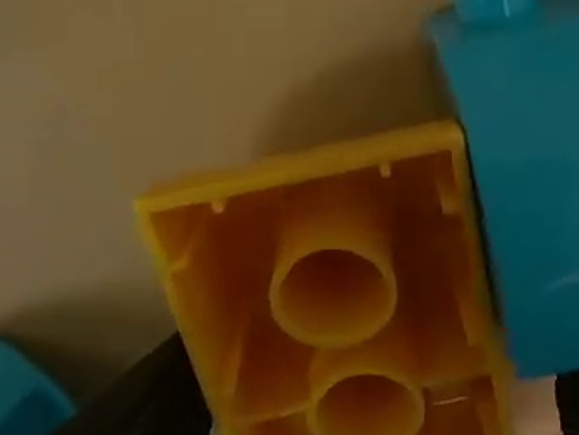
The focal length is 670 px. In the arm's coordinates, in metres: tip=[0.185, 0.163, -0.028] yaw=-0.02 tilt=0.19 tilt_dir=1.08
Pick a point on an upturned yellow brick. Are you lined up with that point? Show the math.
Upturned yellow brick: pixel (332, 293)
Where the gripper would land: (387, 361)
Gap right in the picture ~ -0.007 m
Gap up in the picture ~ 0.021 m
Picture right, in the arm's axes = (cos(yaw), sin(yaw)) = (cos(-0.02), sin(-0.02)) = (1.000, -0.020)
Picture up, in the arm's axes = (-sin(yaw), cos(yaw)) = (0.020, 1.000)
Move = gap right * picture right + gap up * picture up = -0.007 * (1.000, -0.020) + 0.021 * (0.020, 1.000) = (-0.007, 0.021) m
Target = tip + move = (0.185, 0.163) + (-0.007, 0.021) = (0.178, 0.184) m
Distance to move = sqrt((-0.007)**2 + 0.021**2) = 0.022 m
Lined up (within 0.02 m)? 0.022 >= 0.02, so no
